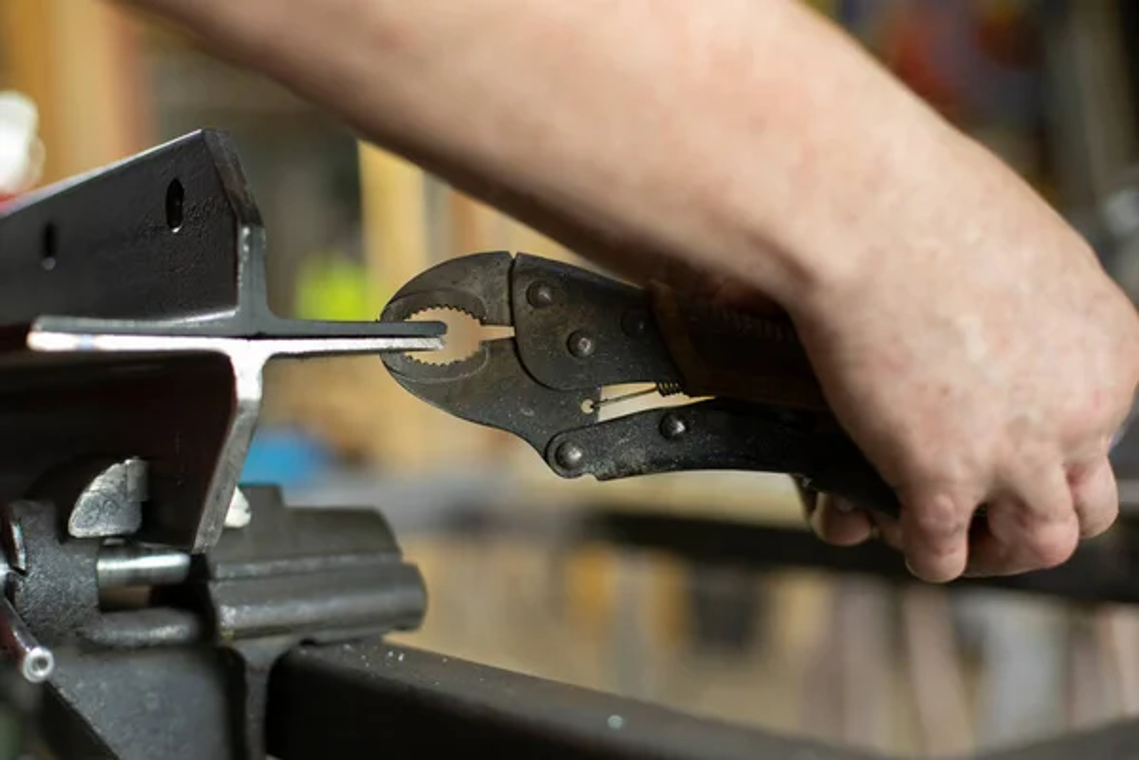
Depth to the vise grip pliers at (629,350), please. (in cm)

About 57.9 centimeters.

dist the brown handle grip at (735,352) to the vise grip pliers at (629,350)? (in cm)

They're about 3.3 centimeters apart.

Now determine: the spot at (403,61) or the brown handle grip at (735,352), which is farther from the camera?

My answer is the brown handle grip at (735,352).

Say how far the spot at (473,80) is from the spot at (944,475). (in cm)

They're about 19.2 centimeters apart.

